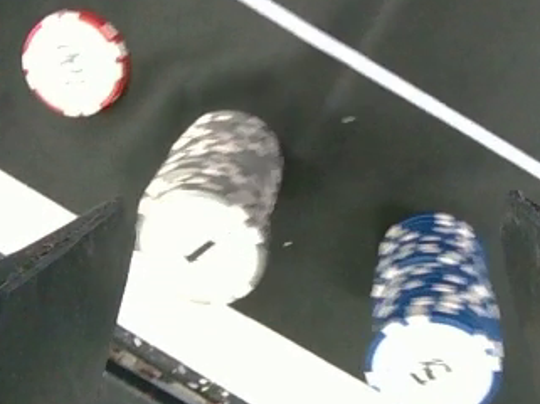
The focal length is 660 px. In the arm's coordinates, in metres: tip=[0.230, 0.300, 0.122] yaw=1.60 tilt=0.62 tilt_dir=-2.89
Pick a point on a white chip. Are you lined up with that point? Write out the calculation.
White chip: at (436, 371)
Where the gripper would land if lowered vertically: (370, 105)
Error right in the image: about 0.028 m
Error up in the image: about -0.068 m
Image right, in the arm's axes = (cos(yaw), sin(yaw)) = (cos(1.60), sin(1.60)) = (-0.029, 1.000)
Image up, in the arm's axes = (-sin(yaw), cos(yaw)) = (-1.000, -0.029)
Move = error right * image right + error up * image up = 0.028 * (-0.029, 1.000) + (-0.068) * (-1.000, -0.029) = (0.067, 0.030) m
Target = tip + move = (0.230, 0.300) + (0.067, 0.030) = (0.297, 0.330) m
Distance to move = sqrt(0.067^2 + 0.030^2) = 0.073 m
Lined up (within 0.02 m)? 0.073 >= 0.02, so no
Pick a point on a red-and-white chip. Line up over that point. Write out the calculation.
Red-and-white chip: at (74, 59)
Where the gripper would land if lowered vertically: (370, 105)
Error right in the image: about -0.114 m
Error up in the image: about 0.017 m
Image right, in the arm's axes = (cos(yaw), sin(yaw)) = (cos(1.60), sin(1.60)) = (-0.029, 1.000)
Image up, in the arm's axes = (-sin(yaw), cos(yaw)) = (-1.000, -0.029)
Move = error right * image right + error up * image up = -0.114 * (-0.029, 1.000) + 0.017 * (-1.000, -0.029) = (-0.014, -0.114) m
Target = tip + move = (0.230, 0.300) + (-0.014, -0.114) = (0.216, 0.186) m
Distance to move = sqrt((-0.014)^2 + (-0.114)^2) = 0.115 m
Lined up already (within 0.02 m)? 0.115 >= 0.02, so no
